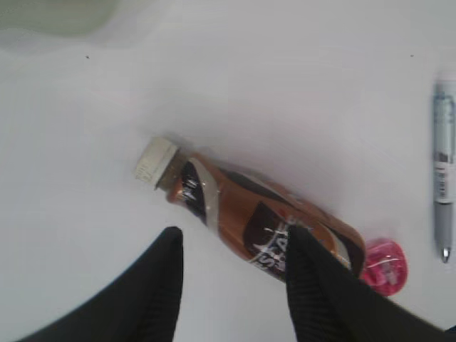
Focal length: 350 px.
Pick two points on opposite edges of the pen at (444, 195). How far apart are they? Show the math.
Real size ≈ 15.0 cm
Edges: (444, 79), (444, 262)
Size in pixels = 262 - 79 = 183 px
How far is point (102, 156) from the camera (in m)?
0.26
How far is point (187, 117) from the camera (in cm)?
25.3
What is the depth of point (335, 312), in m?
0.07
